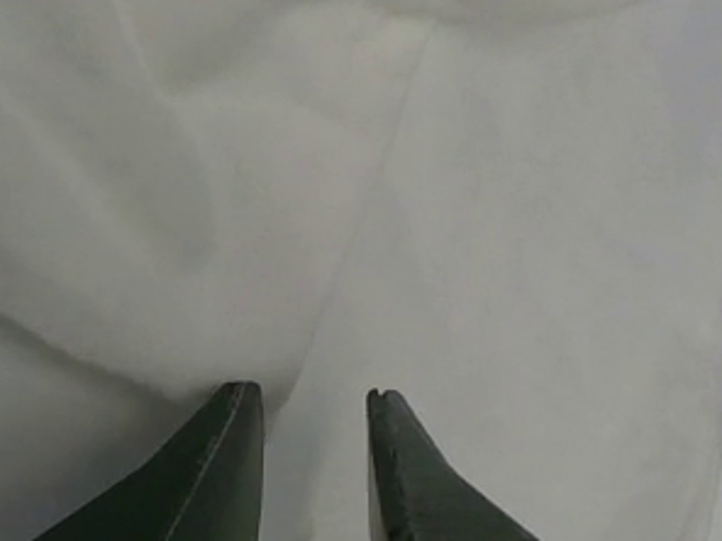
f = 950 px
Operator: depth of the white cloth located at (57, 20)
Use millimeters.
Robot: 136 mm
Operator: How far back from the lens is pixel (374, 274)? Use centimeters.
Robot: 17.6 cm
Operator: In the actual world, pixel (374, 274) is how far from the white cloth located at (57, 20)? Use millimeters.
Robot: 71 mm
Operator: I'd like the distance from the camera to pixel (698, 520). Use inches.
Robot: 9.8 in
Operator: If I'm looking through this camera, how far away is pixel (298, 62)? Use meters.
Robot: 0.161 m
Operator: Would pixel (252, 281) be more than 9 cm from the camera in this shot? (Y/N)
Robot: Y
